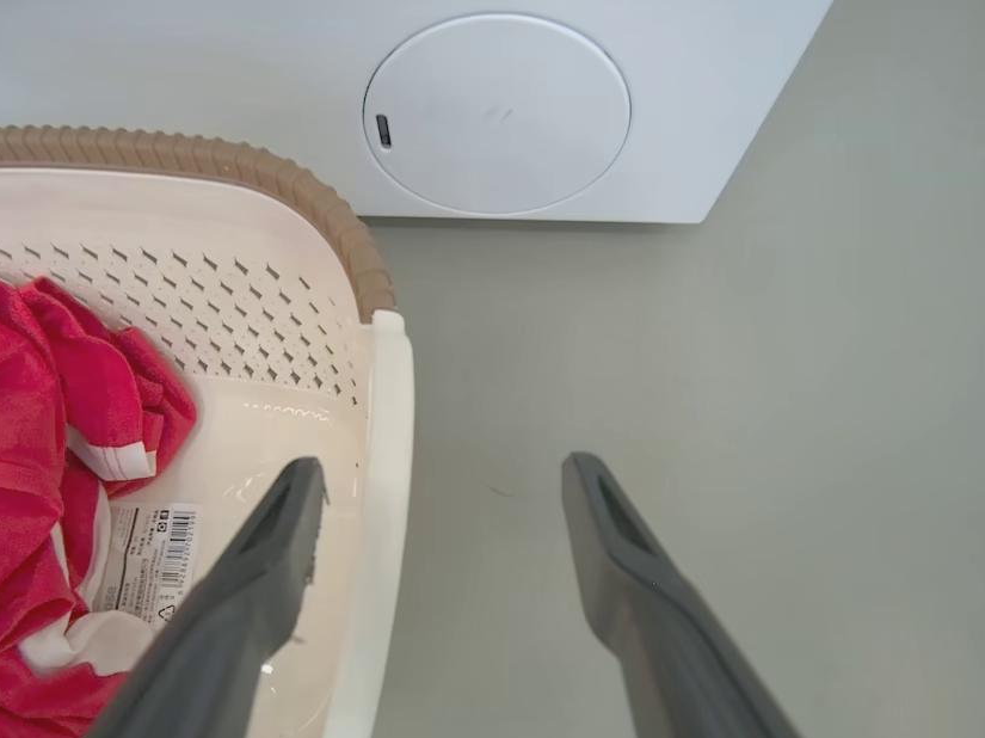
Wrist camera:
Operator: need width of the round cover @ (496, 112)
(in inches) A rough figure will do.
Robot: approximately 5 inches
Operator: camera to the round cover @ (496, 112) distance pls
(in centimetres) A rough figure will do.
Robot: approximately 27 centimetres
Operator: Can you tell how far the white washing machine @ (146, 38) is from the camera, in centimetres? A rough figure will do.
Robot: approximately 25 centimetres
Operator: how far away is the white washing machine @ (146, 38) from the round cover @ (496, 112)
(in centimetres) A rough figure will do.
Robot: approximately 15 centimetres
